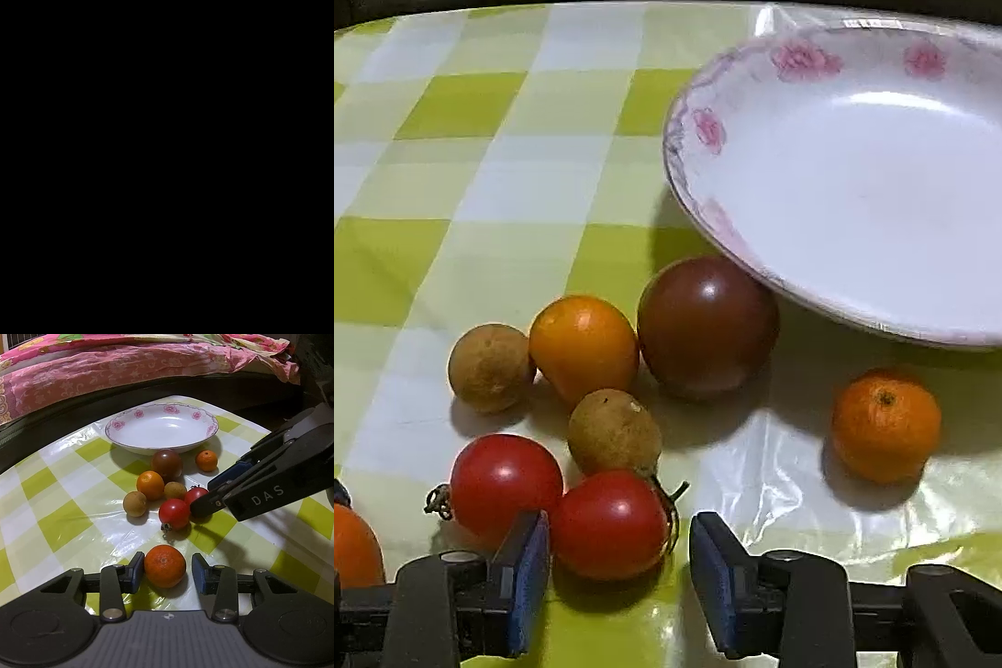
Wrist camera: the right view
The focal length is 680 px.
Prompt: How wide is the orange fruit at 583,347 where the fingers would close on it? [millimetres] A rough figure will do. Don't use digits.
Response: thirty millimetres

